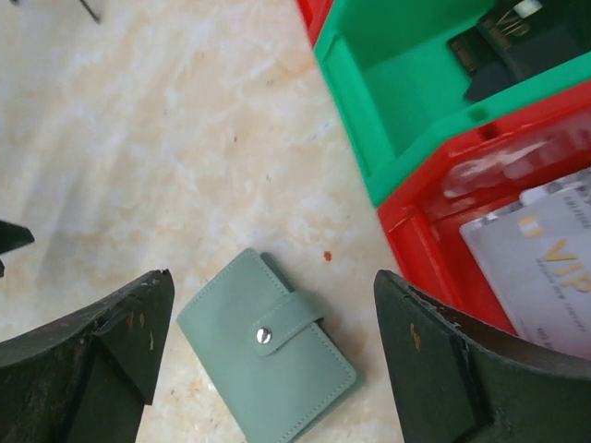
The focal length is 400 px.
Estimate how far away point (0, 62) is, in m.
0.490
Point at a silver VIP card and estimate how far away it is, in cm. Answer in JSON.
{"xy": [584, 308], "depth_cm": 18.7}
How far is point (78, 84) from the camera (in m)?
0.414
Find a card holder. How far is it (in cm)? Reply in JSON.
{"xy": [282, 374], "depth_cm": 22.7}
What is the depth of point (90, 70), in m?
0.412
